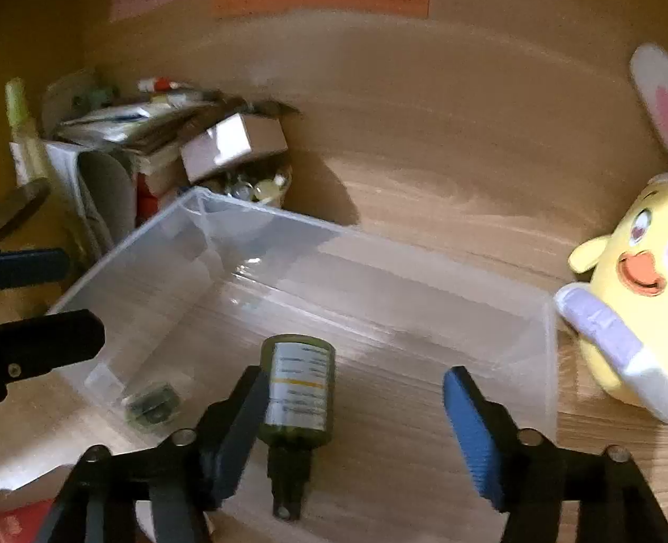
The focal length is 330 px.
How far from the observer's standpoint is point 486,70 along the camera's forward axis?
0.658ft

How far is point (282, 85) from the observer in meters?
0.269

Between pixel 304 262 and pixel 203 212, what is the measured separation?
9.2 centimetres

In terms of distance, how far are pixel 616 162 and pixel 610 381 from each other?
184mm

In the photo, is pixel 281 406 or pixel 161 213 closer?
pixel 281 406

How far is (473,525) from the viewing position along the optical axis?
0.127m

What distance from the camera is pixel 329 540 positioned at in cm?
12.6

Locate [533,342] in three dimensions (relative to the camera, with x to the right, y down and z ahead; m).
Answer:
(0.113, 0.039, 0.157)

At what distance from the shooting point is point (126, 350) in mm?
188

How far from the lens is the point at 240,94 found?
0.286 metres

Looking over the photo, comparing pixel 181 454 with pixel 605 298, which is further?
pixel 605 298

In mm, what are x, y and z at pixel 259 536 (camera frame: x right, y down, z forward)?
(-42, 138, 126)

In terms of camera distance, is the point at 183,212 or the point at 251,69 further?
the point at 251,69

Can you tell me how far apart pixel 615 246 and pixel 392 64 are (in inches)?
9.01

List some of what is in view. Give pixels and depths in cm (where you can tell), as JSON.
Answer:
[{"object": "clear bin", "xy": [540, 342]}, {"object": "small green bottle", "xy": [299, 390], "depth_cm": 14.4}]

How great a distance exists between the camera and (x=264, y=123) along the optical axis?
265 mm

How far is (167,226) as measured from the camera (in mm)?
209

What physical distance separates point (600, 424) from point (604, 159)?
21.9 cm
